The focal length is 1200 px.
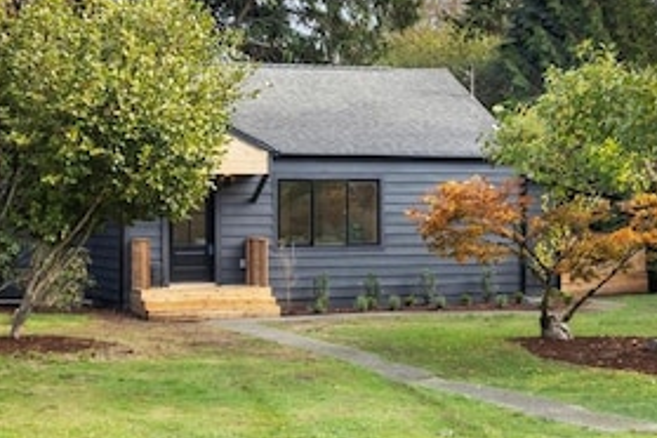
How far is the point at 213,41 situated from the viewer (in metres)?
14.2

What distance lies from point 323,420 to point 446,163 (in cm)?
1265

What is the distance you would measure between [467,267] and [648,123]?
10.2 metres

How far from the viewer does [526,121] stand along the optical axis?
1422cm

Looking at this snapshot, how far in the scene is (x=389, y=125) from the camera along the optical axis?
21.7m

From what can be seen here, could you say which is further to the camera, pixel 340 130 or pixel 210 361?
pixel 340 130

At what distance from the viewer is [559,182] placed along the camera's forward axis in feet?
46.3

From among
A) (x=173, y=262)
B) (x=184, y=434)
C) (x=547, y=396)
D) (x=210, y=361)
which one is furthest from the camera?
(x=173, y=262)

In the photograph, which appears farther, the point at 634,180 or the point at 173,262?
the point at 173,262

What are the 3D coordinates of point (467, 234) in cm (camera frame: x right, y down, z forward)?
(173, 18, 1503)

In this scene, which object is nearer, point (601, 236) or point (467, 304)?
point (601, 236)

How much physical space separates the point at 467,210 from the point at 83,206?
464 cm

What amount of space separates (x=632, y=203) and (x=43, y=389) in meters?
7.93

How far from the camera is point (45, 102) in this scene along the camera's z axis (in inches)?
494

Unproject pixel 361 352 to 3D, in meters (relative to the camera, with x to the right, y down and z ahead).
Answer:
(0.37, 1.49, 13.71)

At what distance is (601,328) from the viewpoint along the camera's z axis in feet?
54.9

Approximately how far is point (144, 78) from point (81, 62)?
70 centimetres

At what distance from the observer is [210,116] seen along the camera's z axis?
13266mm

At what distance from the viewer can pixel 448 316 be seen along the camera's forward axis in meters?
19.0

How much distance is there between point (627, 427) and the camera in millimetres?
8847

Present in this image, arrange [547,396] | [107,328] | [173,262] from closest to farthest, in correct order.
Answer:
[547,396] < [107,328] < [173,262]

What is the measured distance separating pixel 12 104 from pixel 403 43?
1177 inches

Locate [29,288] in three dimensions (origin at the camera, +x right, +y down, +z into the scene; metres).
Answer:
(-3.50, 0.81, 14.04)
